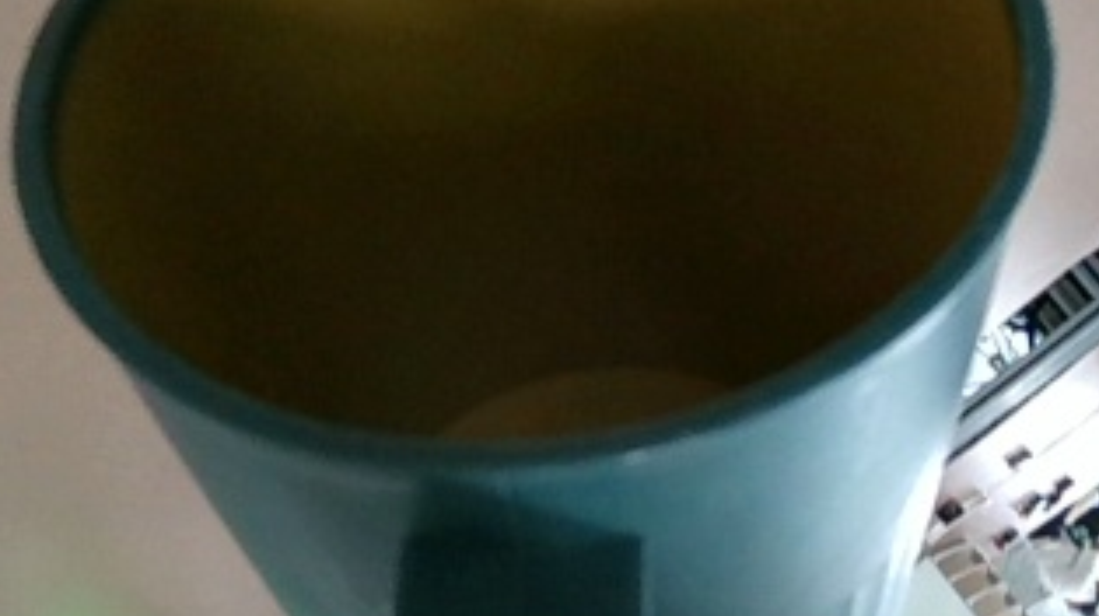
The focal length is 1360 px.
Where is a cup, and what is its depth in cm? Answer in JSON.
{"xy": [600, 509], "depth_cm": 9.7}
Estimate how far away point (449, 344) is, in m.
0.179
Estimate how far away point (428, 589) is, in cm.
9.8
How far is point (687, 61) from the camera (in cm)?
15.2
